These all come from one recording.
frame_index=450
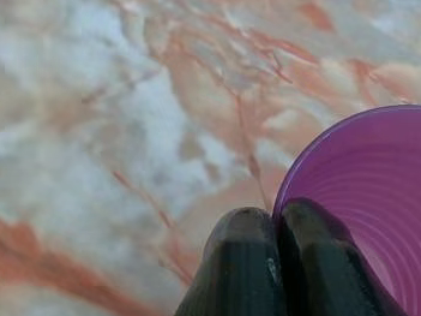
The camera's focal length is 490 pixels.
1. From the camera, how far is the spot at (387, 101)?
0.275 m
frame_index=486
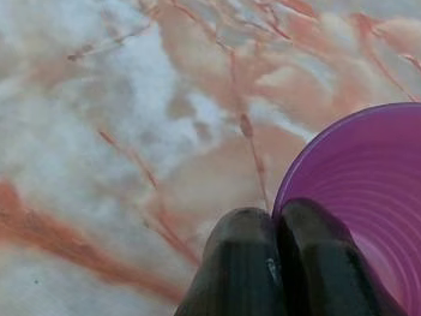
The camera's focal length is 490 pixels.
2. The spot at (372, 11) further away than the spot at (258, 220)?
yes
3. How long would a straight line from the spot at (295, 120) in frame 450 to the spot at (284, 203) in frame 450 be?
0.152 m
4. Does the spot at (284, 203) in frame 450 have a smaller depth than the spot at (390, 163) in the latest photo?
yes
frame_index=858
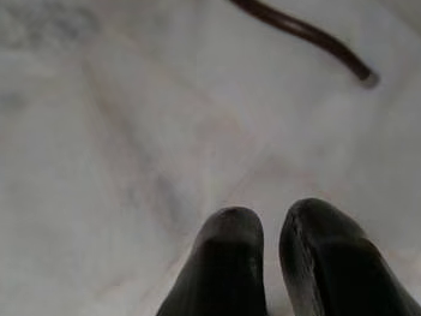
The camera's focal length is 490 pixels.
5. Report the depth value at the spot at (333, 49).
0.670 m
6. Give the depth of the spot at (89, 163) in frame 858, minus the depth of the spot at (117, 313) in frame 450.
0.545 m
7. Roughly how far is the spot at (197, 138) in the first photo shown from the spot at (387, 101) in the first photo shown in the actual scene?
0.118 m
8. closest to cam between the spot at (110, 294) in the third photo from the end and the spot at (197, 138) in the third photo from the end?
the spot at (110, 294) in the third photo from the end
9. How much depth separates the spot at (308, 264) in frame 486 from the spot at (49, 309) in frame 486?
0.094 m
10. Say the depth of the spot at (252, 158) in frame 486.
0.211 m
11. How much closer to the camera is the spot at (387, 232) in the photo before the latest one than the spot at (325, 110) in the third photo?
0.571 m
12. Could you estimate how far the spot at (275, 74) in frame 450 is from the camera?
0.268 m
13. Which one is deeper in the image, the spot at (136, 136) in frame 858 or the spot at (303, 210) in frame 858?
the spot at (136, 136) in frame 858
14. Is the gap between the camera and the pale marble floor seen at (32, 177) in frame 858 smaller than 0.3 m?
no
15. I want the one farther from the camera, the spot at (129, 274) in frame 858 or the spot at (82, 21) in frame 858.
the spot at (82, 21) in frame 858
